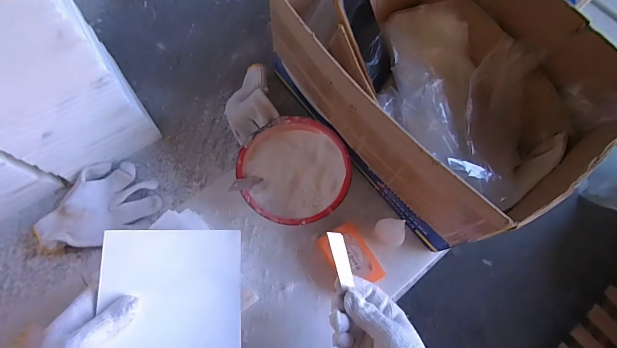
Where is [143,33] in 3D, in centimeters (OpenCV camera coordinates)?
(-31.5, -26.7, 64.3)

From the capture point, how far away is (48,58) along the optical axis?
1.154 feet

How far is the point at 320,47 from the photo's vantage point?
395 mm

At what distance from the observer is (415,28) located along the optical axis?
0.553 m

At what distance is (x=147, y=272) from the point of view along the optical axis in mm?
380

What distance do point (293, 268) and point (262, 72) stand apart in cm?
33.0

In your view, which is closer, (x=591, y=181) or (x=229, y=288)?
(x=229, y=288)

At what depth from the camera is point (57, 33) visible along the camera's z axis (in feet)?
1.071

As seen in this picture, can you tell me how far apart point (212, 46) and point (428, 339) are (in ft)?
3.889

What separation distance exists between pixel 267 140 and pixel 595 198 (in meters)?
1.460

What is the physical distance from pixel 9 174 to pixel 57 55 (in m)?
0.207

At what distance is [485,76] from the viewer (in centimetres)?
50.1

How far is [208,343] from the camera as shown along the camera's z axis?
392 mm

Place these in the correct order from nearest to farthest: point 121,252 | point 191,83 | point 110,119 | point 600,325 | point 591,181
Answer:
point 121,252, point 110,119, point 191,83, point 600,325, point 591,181

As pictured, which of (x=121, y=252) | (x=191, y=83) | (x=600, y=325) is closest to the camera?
(x=121, y=252)

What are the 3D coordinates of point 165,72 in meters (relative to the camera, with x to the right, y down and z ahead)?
(-0.264, -0.187, 0.620)

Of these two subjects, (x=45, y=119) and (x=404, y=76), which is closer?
(x=45, y=119)

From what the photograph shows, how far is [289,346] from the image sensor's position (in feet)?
1.520

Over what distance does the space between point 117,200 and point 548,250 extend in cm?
134.8

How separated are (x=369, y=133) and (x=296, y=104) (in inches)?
8.69

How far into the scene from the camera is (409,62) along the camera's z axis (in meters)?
0.543

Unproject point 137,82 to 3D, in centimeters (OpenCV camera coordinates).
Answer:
(-30.9, -16.6, 60.9)
